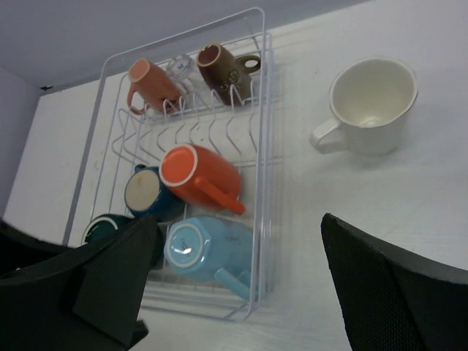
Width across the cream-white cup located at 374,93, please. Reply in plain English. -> It's about 80mm across.
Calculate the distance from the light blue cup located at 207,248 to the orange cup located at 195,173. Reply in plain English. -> ~92mm
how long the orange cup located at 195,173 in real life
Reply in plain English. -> About 115mm.
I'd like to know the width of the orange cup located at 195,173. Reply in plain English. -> About 70mm across.
